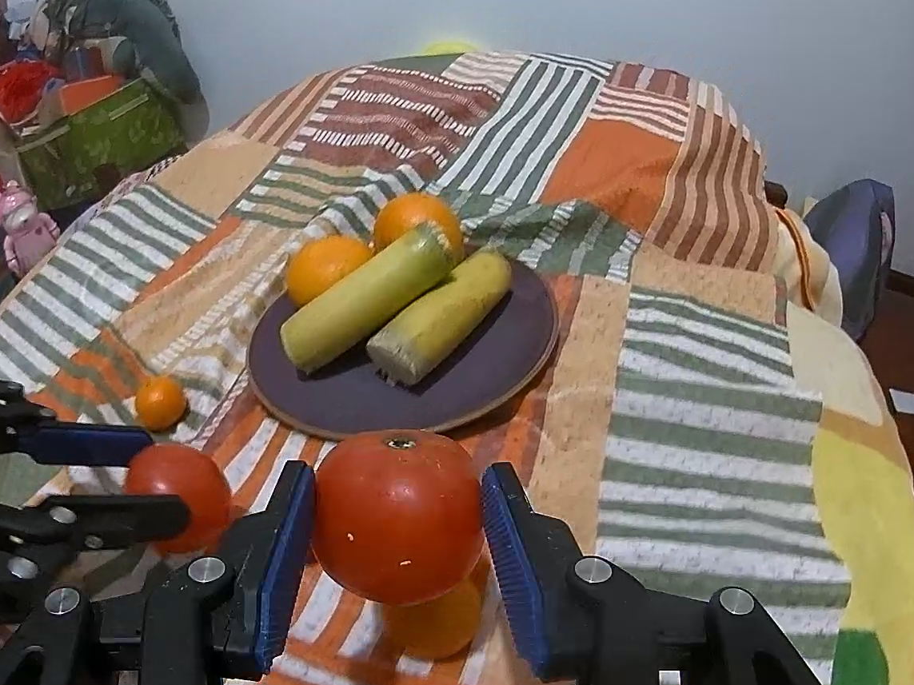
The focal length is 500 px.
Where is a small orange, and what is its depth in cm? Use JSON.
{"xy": [321, 261], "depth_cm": 31.8}
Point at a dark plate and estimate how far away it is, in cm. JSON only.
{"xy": [344, 399], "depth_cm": 27.7}
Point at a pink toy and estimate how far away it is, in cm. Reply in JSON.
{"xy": [29, 229], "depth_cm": 80.1}
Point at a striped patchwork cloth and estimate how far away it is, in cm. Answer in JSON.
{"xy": [708, 435], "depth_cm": 21.8}
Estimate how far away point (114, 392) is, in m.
0.301
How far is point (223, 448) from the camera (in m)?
0.255
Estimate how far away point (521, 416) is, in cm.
25.2
